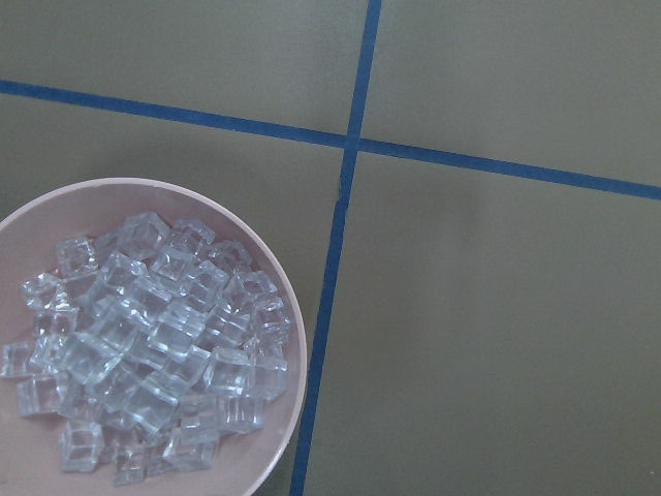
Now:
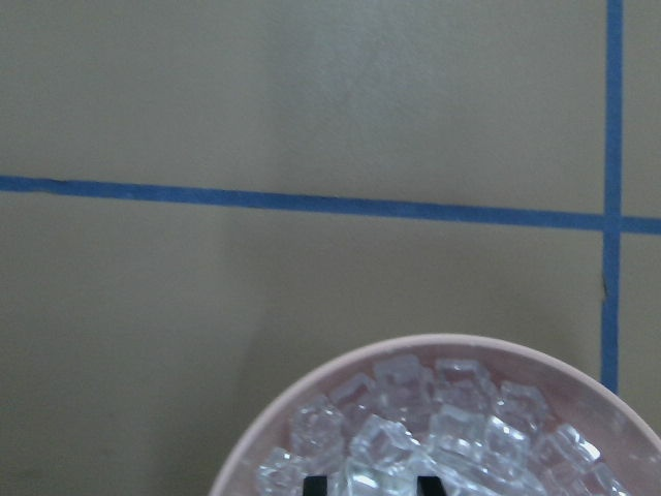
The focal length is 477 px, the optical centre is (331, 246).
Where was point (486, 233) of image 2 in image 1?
[254, 140]
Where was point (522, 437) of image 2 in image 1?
[223, 275]
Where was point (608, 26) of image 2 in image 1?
out of view
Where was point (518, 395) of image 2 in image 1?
[228, 247]
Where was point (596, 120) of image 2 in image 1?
[351, 61]
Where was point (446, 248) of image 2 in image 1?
[221, 149]
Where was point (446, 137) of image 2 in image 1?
[232, 62]
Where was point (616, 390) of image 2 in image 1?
[337, 269]
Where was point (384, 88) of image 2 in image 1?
[187, 18]
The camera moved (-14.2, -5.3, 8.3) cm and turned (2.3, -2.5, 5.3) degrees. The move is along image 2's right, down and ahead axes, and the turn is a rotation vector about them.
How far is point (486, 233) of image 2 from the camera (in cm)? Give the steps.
Match in image 1: (254, 140)
Lens distortion: small
Corrected for the turn = (254, 140) rotated by (-2.3, 2.5, -5.3) degrees = (267, 167)
Shift in x = 267 - 486 = -219 px
Pixels from centre = 267 - 331 = -64 px
Depth = (focal length × move right - pixels from centre × move ahead) / shift = (477 × (-14.2) - (-64) × 8.3) / (-219) = (-6773.4 - (-531.2)) / (-219) = -6242.2 / (-219) = 28.5 cm
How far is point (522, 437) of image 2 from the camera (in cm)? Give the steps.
Match in image 1: (223, 275)
Lens distortion: small
Corrected for the turn = (223, 275) rotated by (-2.3, 2.5, -5.3) degrees = (248, 303)
Shift in x = 248 - 522 = -274 px
Pixels from centre = 248 - 331 = -83 px
Depth = (focal length × move right - pixels from centre × move ahead) / shift = (477 × (-14.2) - (-83) × 8.3) / (-274) = (-6773.4 - (-688.9)) / (-274) = -6084.5 / (-274) = 22.2 cm
